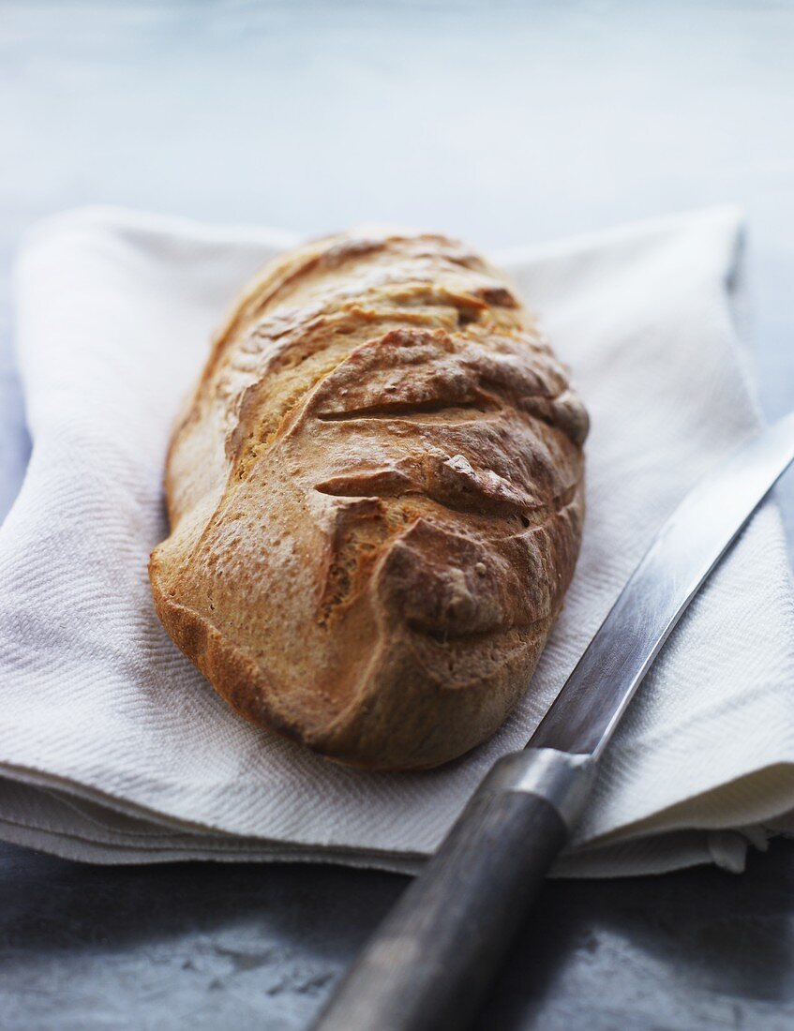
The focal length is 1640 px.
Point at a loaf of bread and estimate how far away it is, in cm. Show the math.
Pixel: (372, 500)
Edge pixels: (352, 764), (397, 236)
Span in the image = sqrt((397 - 352)^2 + (764 - 236)^2) = 530 px
True span ≈ 16.5 cm
Distance from the camera = focal length * true span / span in the image = 1640 * 16.5 / 530 = 51.1 cm
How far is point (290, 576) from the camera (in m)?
0.489
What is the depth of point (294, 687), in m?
0.482
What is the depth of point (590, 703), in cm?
48.8
